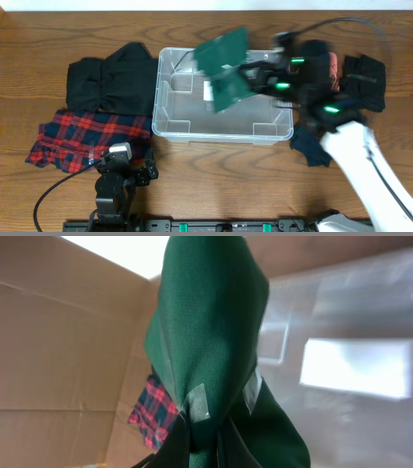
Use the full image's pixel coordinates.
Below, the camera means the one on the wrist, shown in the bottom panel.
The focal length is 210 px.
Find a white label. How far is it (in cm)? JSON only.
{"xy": [355, 367], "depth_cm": 28.3}
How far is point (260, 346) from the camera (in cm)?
40.7
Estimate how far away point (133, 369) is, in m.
0.828
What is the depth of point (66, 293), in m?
0.748
